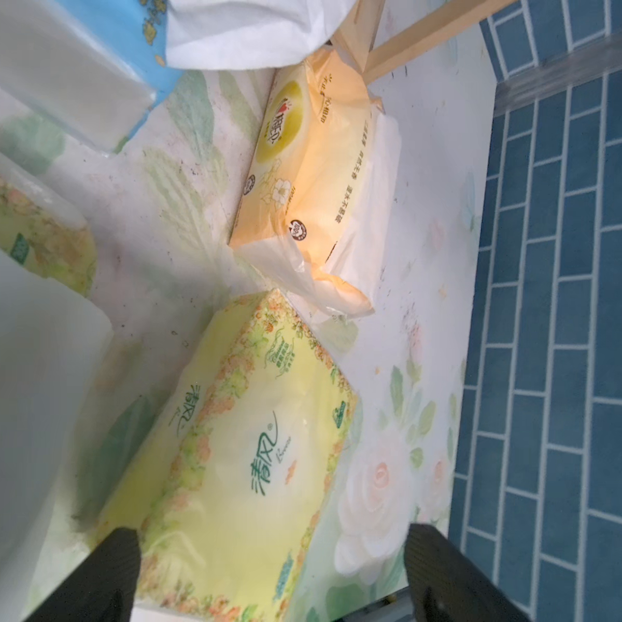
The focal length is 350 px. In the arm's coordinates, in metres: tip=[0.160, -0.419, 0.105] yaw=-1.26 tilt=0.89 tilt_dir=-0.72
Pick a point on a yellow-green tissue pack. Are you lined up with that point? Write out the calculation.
Yellow-green tissue pack: at (222, 491)
Going straight down, the gripper lands at: (178, 476)
Offset right in the image ≈ 0.017 m
Offset up in the image ≈ -0.010 m
Image right, in the arm's axes = (cos(yaw), sin(yaw)) = (cos(-1.26), sin(-1.26)) = (0.306, -0.952)
Image up, in the arm's axes = (-sin(yaw), cos(yaw)) = (0.952, 0.306)
Move = offset right × image right + offset up × image up = 0.017 × (0.306, -0.952) + (-0.010) × (0.952, 0.306) = (-0.004, -0.019) m
Target = tip + move = (0.160, -0.419) + (-0.004, -0.019) = (0.156, -0.438) m
Length of the move = √((-0.004)² + (-0.019)²) = 0.019 m
Lined up (within 0.02 m)? 0.019 < 0.02, so yes
